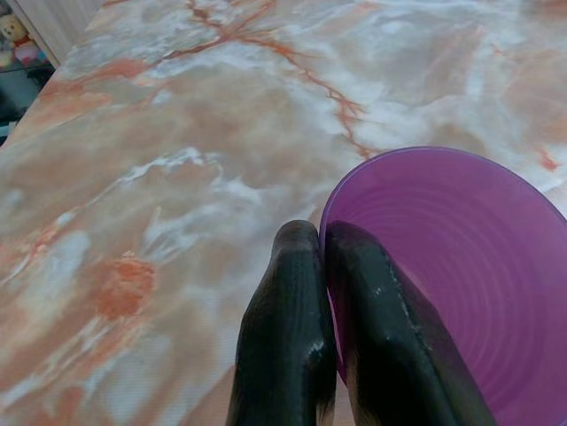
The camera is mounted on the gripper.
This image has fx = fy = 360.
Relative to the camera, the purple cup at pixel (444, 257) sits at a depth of 5.6 inches.
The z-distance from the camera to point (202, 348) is 7.0 inches.
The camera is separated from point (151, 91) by 13.8 inches.
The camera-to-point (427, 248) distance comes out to 5.7 inches.
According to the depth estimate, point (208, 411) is 6.3 inches from the camera.
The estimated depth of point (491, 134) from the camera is 9.4 inches.
